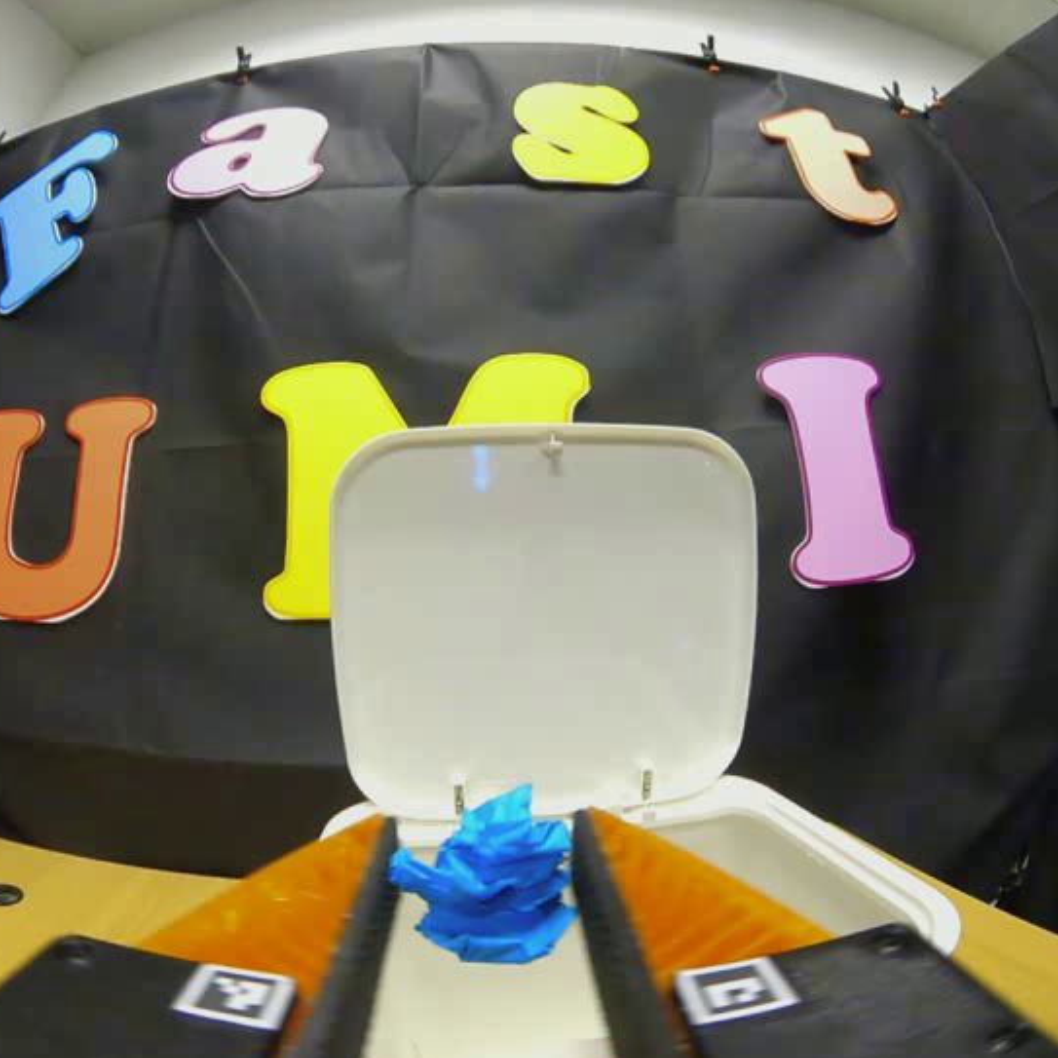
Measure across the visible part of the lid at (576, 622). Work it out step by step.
Actual size ≈ 17.8 cm
Opposite edges: (332, 622), (753, 622)
Size in the image = 753 - 332 = 421 px
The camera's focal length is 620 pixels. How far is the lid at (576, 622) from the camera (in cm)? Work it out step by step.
Depth = focal length × actual size / size in the image = 620 × 17.8 / 421 = 26.2 cm
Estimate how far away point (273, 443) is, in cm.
59.0
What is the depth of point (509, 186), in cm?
64.2
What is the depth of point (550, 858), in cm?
12.6
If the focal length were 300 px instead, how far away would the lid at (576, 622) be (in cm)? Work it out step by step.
Depth = focal length × actual size / size in the image = 300 × 17.8 / 421 = 12.7 cm
